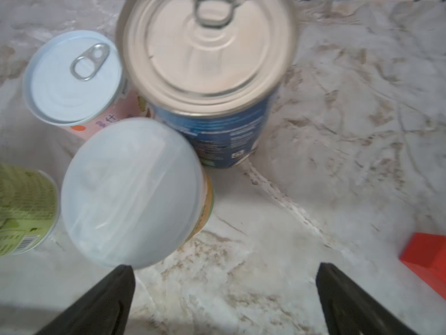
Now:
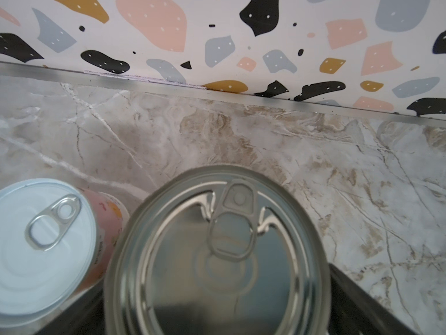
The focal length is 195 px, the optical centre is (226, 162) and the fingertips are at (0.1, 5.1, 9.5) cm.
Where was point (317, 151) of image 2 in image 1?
[324, 35]
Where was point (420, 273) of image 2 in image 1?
[435, 139]
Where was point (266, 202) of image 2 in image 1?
out of view
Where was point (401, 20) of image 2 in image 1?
out of view
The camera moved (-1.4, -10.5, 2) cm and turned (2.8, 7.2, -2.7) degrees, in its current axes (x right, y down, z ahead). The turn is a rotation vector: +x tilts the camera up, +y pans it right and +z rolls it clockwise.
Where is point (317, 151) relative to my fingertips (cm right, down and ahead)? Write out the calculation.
In image 1: (324, 35)
Lens distortion: small, but non-square pixels can throw off triangulation
Depth by eye ~ 21.6 cm
Right of the camera = (x - centre x) * depth / focal length = (317 - 226) * 21.6 / 195 = 10.1 cm
Down from the camera = (y - centre y) * depth / focal length = (151 - 162) * 21.6 / 195 = -1.2 cm
Offset = (right, down, depth) - fingertips = (10.1, -1.2, 21.6) - (0.1, 5.1, 9.5) = (10.0, -6.3, 12.1) cm
Between the fingers? no
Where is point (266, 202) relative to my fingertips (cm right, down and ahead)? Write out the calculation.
In image 1: out of view, so can't triangulate
Depth by eye ~ 8.3 cm
Right of the camera = (x - centre x) * depth / focal length = (266 - 226) * 8.3 / 195 = 1.7 cm
Down from the camera = (y - centre y) * depth / focal length = (202 - 162) * 8.3 / 195 = 1.7 cm
Offset = (right, down, depth) - fingertips = (1.7, 1.7, 8.3) - (0.1, 5.1, 9.5) = (1.6, -3.4, -1.2) cm
Between the fingers? no
